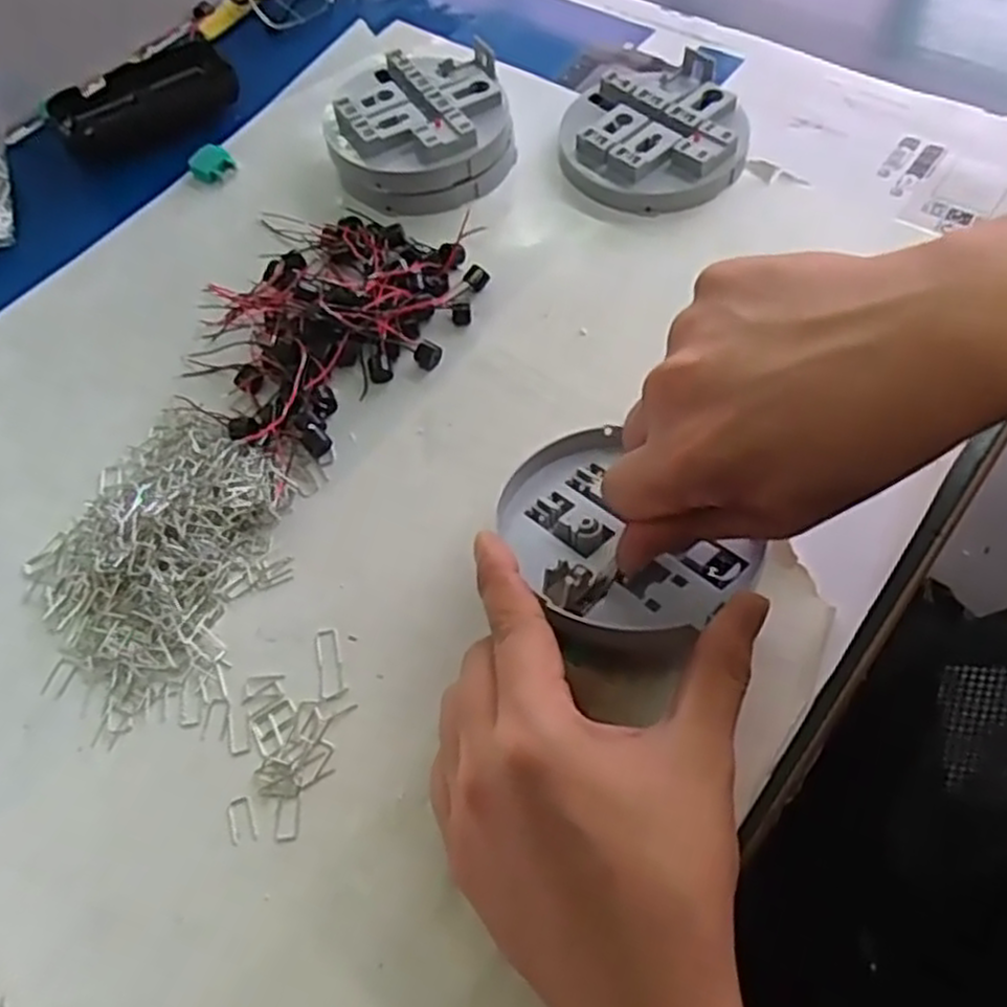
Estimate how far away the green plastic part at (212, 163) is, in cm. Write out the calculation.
Edge pixels: (193, 176), (227, 151)
True size ~ 2.5 cm
Size in the image = sqrt((227 - 193)**2 + (176 - 151)**2) = 42 px
Focal length ~ 800 px
Depth = focal length * true size / size in the image = 800 * 2.5 / 42 = 47.6 cm
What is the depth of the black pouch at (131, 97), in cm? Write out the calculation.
Edge pixels: (61, 137), (230, 64)
True size ~ 11.5 cm
Size in the image = sqrt((230 - 61)**2 + (137 - 64)**2) = 184 px
Depth = focal length * true size / size in the image = 800 * 11.5 / 184 = 50.0 cm
